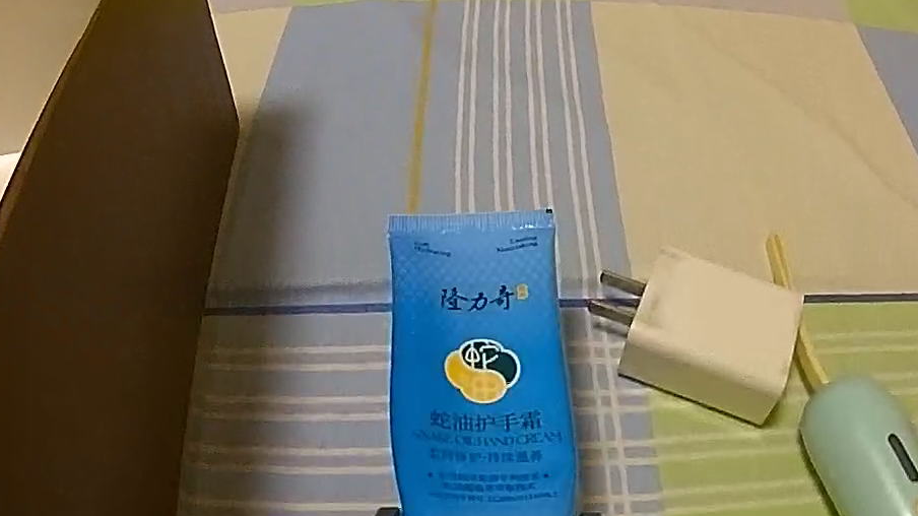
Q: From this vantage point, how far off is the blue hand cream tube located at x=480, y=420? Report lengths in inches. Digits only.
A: 6.5
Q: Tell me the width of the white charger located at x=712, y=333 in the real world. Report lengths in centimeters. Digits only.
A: 4.4
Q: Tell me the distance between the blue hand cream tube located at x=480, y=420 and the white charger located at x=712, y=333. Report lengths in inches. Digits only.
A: 3.6
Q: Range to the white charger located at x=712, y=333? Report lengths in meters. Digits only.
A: 0.222
